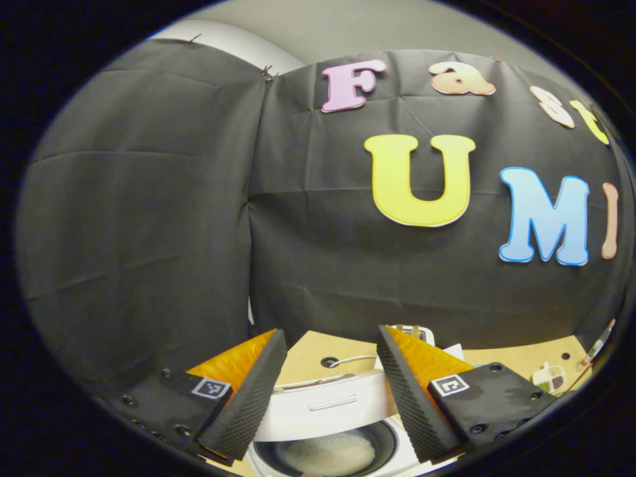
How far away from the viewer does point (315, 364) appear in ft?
1.822

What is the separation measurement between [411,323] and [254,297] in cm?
69.0

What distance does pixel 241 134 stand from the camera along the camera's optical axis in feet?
2.432

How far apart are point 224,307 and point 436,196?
899 mm

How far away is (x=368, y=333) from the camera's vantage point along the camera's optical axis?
0.675 meters

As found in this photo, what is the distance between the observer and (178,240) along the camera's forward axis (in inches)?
24.41

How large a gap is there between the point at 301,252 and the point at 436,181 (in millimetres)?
522

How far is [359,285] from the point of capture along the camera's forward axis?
66.5 centimetres

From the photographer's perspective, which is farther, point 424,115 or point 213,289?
point 213,289

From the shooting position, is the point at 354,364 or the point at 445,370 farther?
the point at 354,364

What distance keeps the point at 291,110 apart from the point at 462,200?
721mm

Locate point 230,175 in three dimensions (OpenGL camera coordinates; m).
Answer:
(-0.344, 0.277, -0.745)

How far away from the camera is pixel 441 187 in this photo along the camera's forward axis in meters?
0.503

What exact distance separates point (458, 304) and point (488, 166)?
0.471 meters

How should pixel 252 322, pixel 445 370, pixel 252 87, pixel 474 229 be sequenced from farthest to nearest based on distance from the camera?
pixel 252 322 → pixel 252 87 → pixel 474 229 → pixel 445 370

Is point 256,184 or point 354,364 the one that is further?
point 256,184

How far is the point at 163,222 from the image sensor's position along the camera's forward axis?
1.871 feet

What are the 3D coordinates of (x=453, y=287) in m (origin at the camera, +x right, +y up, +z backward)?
(0.397, -0.164, -0.515)

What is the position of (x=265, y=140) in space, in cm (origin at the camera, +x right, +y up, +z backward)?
(-22.2, 46.4, -77.6)

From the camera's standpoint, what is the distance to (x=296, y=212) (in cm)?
74.0

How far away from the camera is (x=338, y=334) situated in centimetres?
73.7

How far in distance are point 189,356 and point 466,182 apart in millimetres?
1209

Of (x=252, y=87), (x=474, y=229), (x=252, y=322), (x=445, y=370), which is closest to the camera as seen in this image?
(x=445, y=370)
